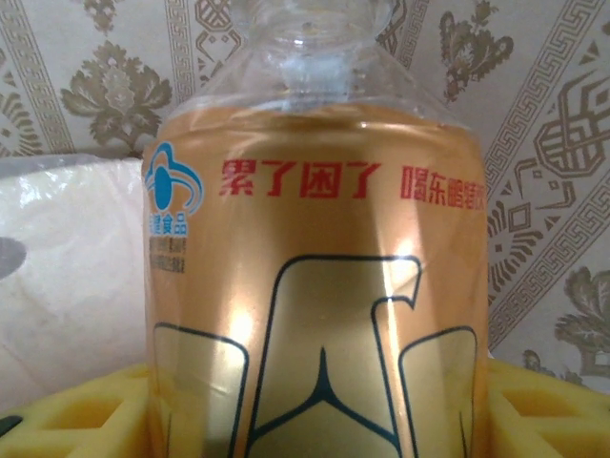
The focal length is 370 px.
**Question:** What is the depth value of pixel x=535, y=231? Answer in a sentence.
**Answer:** The depth of pixel x=535, y=231 is 19 centimeters.

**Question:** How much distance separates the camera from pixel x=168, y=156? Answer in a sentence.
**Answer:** The distance from the camera to pixel x=168, y=156 is 6 centimeters.

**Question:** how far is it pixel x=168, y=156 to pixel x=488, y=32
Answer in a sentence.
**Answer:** Between pixel x=168, y=156 and pixel x=488, y=32, the distance is 18 centimeters.

